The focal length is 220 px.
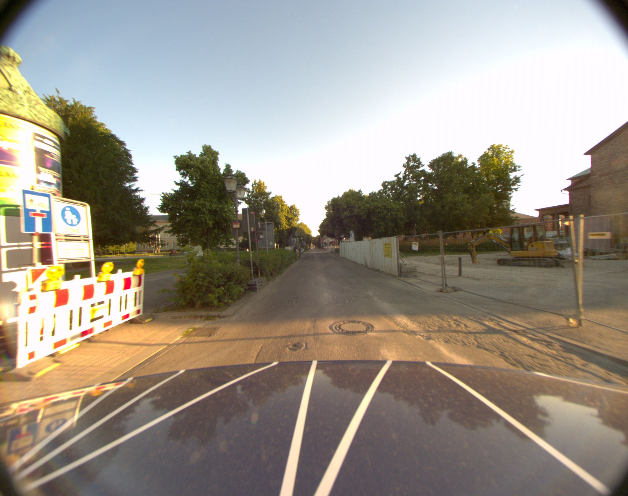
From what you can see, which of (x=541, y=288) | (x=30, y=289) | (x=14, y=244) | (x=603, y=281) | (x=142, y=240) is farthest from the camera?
(x=142, y=240)

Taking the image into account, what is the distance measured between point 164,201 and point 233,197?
61.8ft

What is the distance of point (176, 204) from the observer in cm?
2274

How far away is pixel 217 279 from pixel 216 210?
18673 millimetres

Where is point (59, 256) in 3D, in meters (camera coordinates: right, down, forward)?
(-4.51, 0.11, 3.88)

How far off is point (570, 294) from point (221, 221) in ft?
79.6

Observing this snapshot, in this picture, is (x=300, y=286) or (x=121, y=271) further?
(x=121, y=271)

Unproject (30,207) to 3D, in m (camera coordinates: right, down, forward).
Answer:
(-4.24, -0.64, 3.28)

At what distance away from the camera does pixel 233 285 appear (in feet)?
21.2

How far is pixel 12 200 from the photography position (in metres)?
3.11

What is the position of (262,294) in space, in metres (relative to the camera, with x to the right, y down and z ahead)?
(-1.99, 1.66, 8.26)

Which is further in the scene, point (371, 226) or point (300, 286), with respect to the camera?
point (371, 226)

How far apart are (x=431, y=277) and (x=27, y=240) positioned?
12.3m

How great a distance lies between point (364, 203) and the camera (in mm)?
30291

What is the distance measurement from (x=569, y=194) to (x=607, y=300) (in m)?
61.9

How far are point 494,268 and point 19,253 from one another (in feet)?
62.0

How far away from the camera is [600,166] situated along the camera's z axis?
35636mm

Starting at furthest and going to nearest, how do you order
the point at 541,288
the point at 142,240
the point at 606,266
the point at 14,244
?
the point at 142,240 → the point at 606,266 → the point at 541,288 → the point at 14,244

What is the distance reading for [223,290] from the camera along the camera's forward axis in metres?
6.51

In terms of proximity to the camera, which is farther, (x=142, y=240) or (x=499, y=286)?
(x=142, y=240)

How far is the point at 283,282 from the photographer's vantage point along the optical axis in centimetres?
1110

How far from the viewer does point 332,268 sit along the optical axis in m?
16.8

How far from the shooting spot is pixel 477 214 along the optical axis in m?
30.0
